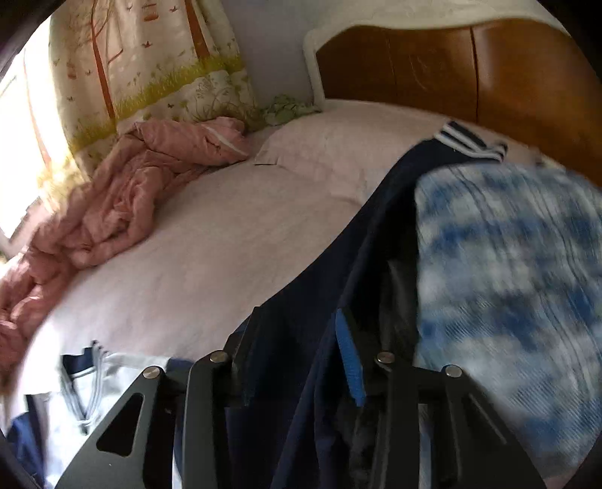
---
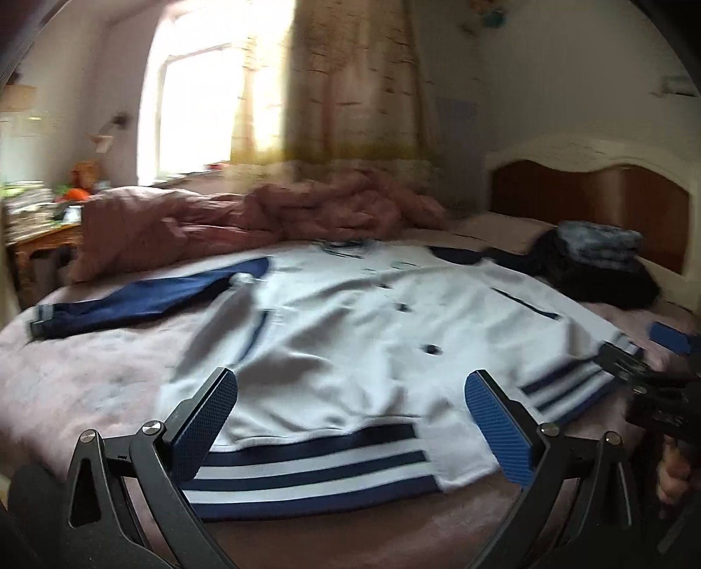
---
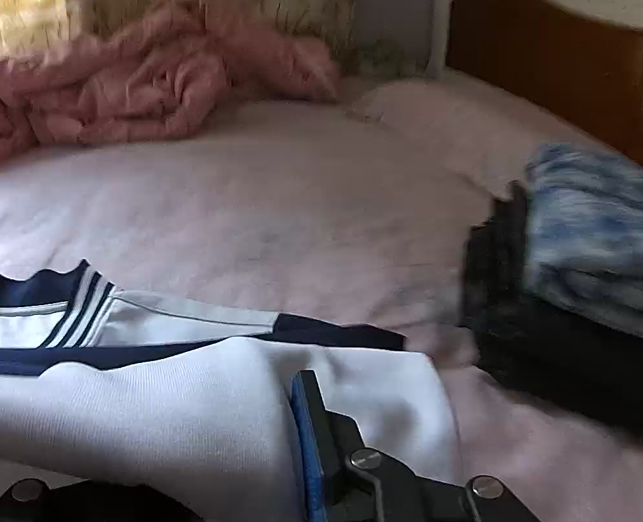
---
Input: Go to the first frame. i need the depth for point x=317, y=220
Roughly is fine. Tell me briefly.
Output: About 13 inches from the camera.
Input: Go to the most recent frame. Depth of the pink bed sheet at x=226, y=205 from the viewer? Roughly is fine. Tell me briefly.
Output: 18 inches from the camera.
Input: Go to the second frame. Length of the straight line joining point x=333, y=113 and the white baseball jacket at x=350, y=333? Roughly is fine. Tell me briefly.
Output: Straight line: 55 inches.
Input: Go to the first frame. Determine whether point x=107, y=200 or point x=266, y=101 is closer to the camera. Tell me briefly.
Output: Point x=107, y=200, by the look of it.
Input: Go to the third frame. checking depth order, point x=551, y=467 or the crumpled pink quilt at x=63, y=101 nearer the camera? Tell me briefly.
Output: Point x=551, y=467, it seems.
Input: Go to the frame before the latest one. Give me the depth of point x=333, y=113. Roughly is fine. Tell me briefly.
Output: Maybe 49 inches.
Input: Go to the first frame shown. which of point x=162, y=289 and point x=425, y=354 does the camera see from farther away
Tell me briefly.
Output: Point x=162, y=289 is further.
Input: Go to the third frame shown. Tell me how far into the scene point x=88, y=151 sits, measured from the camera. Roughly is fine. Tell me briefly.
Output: Estimated at 23 inches.
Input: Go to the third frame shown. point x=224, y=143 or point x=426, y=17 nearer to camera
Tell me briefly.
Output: Looks like point x=224, y=143.
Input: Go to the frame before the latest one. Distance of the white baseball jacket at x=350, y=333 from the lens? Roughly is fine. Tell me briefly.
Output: 12 inches from the camera.
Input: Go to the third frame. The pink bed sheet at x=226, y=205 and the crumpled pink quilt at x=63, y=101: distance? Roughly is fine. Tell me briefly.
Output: Just about 19 inches.
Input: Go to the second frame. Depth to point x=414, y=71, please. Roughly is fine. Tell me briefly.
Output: Point x=414, y=71 sits about 43 inches away.
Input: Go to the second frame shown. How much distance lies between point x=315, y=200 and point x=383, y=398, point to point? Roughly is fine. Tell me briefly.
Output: I'd say 33 inches.
